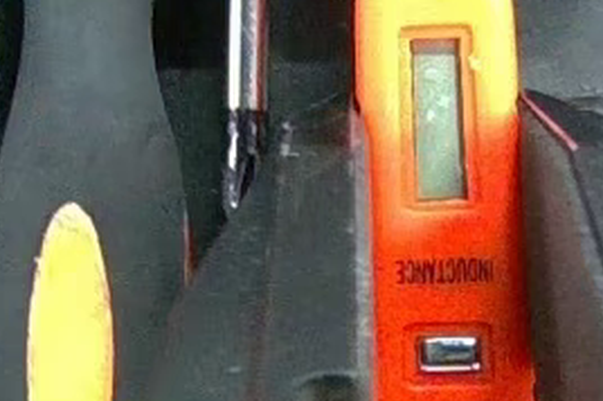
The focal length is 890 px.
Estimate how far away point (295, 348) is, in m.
0.062
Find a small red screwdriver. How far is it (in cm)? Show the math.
Location: (437, 188)
Edges: (357, 62), (519, 57)
Size in the image = √((519 - 357)² + (62 - 57)²) = 162 px
Real size ≈ 1.6 cm
Distance = focal length × real size / size in the image = 890 × 1.6 / 162 = 8.8 cm
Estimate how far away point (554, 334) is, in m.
0.075
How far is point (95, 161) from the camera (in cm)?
9.1
